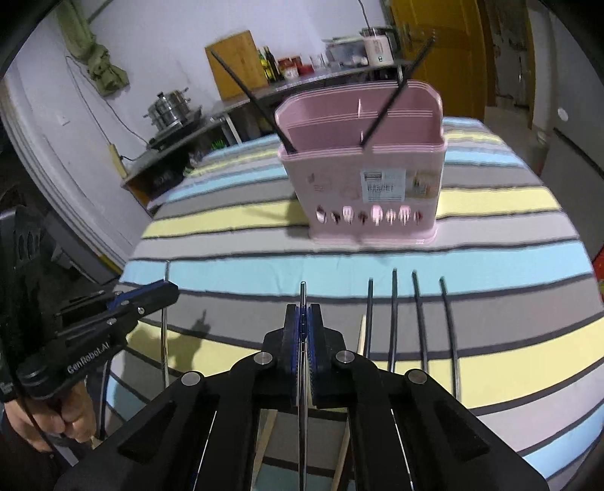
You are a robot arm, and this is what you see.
Prompt: The striped tablecloth seen at column 234, row 264 is how far from the camera? Reply in plain English.
Response: The estimated depth of the striped tablecloth seen at column 234, row 264 from the camera is 10.9 inches.

Prompt: The pink utensil holder seen at column 362, row 170 is how far from the camera? Reply in plain English.
Response: The estimated depth of the pink utensil holder seen at column 362, row 170 from the camera is 7.0 inches.

Prompt: Point column 205, row 398 is how far from the camera? Reply in plain English.
Response: The estimated depth of point column 205, row 398 from the camera is 2.5 inches.

Prompt: Point column 361, row 239 is how far from the camera? Reply in plain English.
Response: The estimated depth of point column 361, row 239 from the camera is 9.5 inches.

Prompt: Point column 128, row 305 is how far from the camera? Reply in plain English.
Response: The estimated depth of point column 128, row 305 from the camera is 4.9 inches.

Prompt: Point column 234, row 392 is how far from the camera? Reply in plain English.
Response: The estimated depth of point column 234, row 392 from the camera is 2.4 inches.

Prompt: Need to know if point column 284, row 123 is further from the camera than point column 402, row 181.
Response: yes

